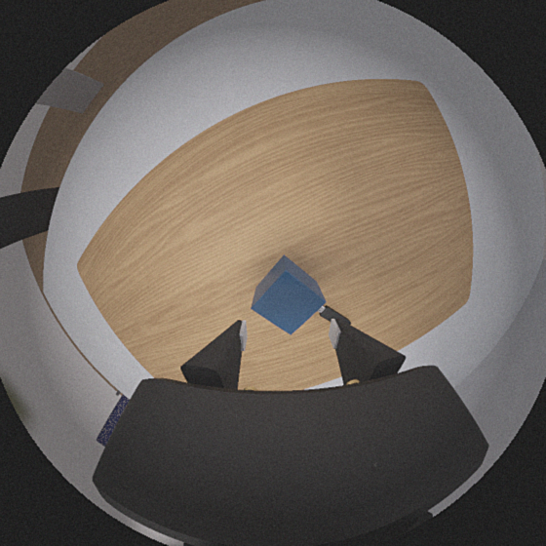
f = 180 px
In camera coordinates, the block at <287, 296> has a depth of 14 centimetres.
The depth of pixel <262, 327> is 21 centimetres.
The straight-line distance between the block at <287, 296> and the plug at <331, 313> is 8 centimetres.
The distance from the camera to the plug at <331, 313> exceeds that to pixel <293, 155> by 5 centimetres.
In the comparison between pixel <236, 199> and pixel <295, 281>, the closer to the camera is pixel <295, 281>.
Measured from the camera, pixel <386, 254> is 17 centimetres away.
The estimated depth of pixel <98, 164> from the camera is 13 centimetres.
